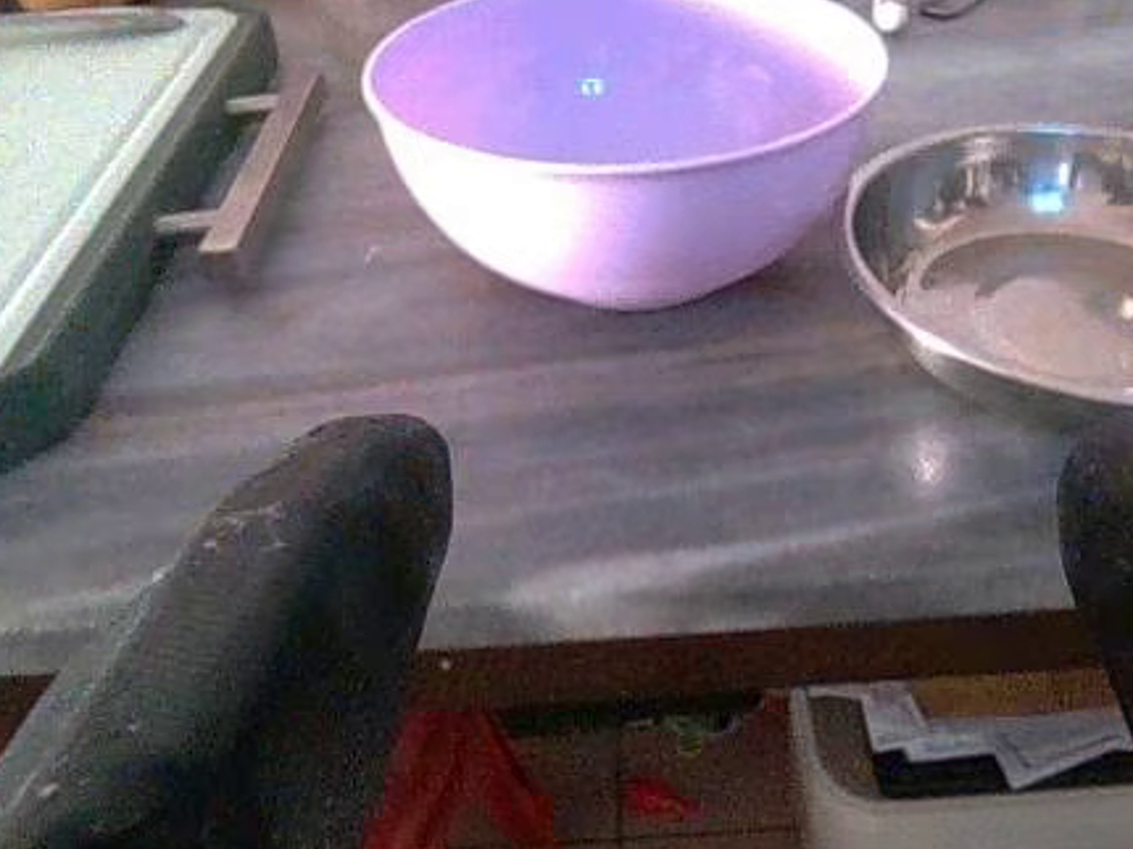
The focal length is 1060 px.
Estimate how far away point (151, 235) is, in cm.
31.6
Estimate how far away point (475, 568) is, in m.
0.23
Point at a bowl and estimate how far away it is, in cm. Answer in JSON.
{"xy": [623, 141], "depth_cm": 33.3}
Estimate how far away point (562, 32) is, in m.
0.34
